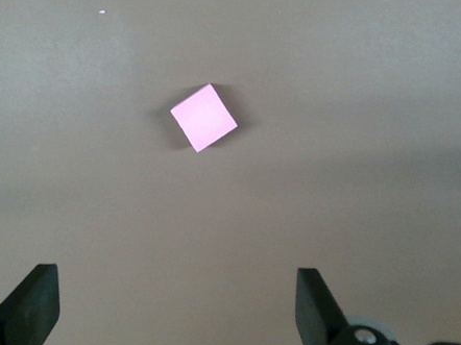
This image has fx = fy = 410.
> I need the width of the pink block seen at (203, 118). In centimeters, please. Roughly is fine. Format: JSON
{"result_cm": 6}
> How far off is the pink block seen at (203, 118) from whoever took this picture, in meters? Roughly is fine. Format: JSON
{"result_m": 0.50}
